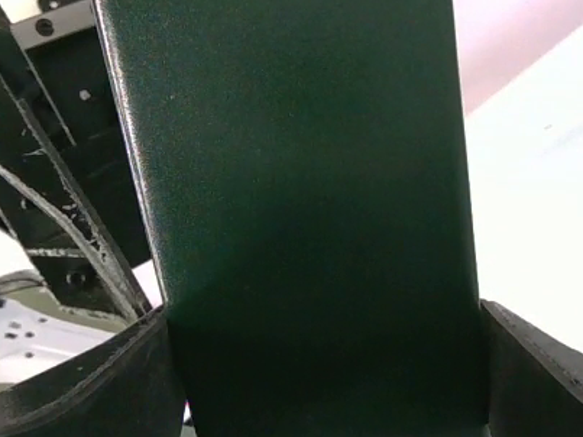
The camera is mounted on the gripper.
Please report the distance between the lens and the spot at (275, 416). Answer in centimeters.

Somewhere near 12.9 centimeters.

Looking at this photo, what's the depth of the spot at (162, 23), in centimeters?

Close to 11.7 centimeters.

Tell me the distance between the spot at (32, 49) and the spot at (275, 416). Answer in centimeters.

roughly 16.1 centimeters

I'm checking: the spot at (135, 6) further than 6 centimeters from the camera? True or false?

true

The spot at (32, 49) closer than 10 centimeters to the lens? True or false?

false

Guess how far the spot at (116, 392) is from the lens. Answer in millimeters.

It's roughly 95 millimeters from the lens.

